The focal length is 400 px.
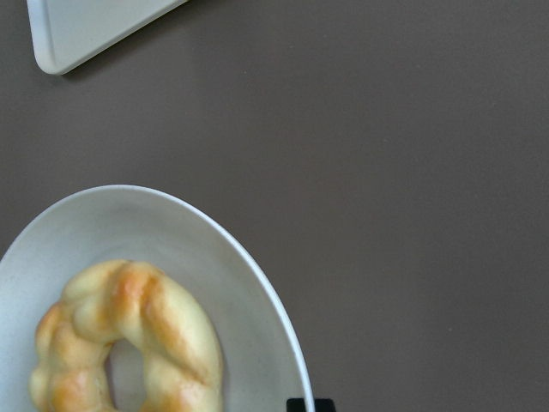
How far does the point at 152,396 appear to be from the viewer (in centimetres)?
17.3

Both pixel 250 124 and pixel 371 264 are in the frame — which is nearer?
pixel 371 264

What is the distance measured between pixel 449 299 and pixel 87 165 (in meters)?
0.339

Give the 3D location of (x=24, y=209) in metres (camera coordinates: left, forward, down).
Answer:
(0.270, 0.425, 0.006)

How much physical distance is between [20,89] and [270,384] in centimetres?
43.8

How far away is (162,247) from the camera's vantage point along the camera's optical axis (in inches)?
7.65

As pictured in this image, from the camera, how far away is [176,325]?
0.175 meters

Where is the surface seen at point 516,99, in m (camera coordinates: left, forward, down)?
(-0.146, 0.239, -0.063)

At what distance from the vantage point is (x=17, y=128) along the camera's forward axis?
1.429 feet

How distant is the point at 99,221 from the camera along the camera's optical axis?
19.7 cm

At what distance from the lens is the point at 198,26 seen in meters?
0.341

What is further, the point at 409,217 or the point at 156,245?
the point at 409,217

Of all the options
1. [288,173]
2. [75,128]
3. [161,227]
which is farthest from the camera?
[75,128]

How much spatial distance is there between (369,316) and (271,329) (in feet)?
0.401

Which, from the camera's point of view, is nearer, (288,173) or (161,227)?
(161,227)

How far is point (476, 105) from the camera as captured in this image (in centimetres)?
24.9

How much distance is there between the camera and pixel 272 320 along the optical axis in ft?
0.554

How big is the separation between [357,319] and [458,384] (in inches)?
2.82

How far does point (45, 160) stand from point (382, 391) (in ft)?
1.265

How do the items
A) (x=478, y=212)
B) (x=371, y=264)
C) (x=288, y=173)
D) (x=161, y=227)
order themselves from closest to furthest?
(x=161, y=227), (x=478, y=212), (x=371, y=264), (x=288, y=173)

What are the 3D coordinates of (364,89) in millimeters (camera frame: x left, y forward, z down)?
(-63, 278, -81)

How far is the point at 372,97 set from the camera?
276mm

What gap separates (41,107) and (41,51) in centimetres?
5.9
